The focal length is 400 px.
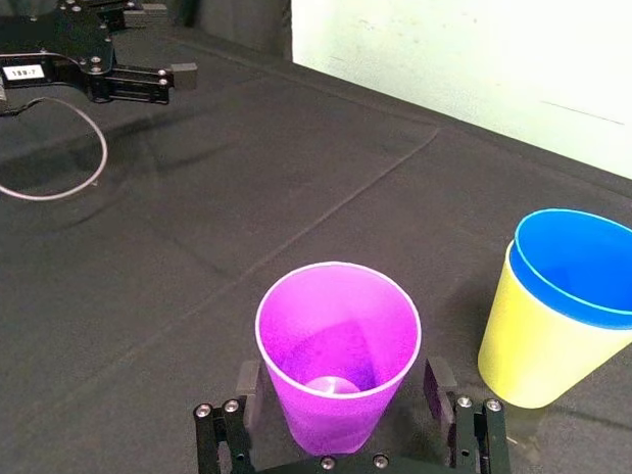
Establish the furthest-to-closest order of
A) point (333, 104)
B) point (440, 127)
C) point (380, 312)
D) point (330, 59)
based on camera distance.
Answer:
point (330, 59) → point (333, 104) → point (440, 127) → point (380, 312)

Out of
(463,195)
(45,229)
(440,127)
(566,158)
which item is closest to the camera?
(45,229)

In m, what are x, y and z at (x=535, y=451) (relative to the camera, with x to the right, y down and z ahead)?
(0.110, 0.107, 0.197)

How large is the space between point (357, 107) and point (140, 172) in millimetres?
266

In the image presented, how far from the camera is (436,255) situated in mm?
303

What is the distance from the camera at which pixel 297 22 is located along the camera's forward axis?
0.93m

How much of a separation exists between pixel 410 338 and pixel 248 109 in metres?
0.40

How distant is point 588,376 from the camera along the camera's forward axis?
0.754 ft

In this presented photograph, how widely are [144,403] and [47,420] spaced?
0.157 ft

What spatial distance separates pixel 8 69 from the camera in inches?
10.34

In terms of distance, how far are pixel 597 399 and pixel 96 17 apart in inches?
16.25

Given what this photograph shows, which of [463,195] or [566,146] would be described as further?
[566,146]

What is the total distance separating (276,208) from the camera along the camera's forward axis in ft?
1.13

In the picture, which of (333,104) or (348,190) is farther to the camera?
(333,104)

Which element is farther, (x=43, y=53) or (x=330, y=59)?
(x=330, y=59)

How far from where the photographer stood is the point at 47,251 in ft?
0.98

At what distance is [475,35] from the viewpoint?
2.200 feet

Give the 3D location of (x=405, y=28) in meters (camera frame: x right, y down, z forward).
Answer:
(0.168, -0.391, 0.751)

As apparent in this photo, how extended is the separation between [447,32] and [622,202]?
0.47m

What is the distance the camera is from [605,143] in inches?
24.05

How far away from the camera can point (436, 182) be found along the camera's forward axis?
378 millimetres

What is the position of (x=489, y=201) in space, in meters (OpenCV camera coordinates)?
(0.155, -0.031, 0.357)

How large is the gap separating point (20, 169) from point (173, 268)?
21.8 cm
